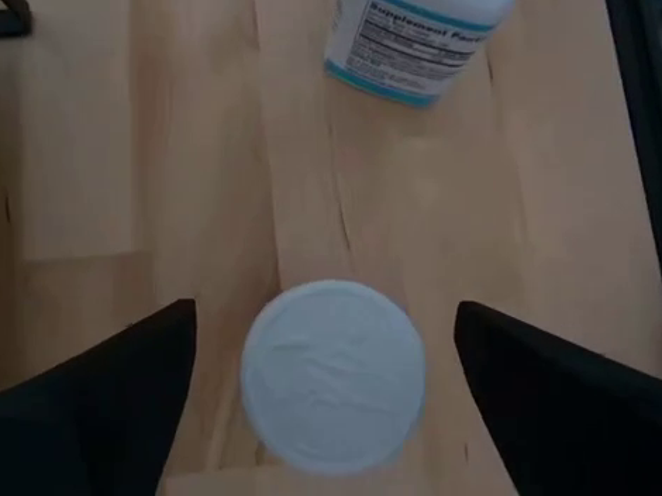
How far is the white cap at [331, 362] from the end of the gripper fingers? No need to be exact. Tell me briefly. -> The white cap at [331, 362] lies roughly 2 centimetres from the fingertips.
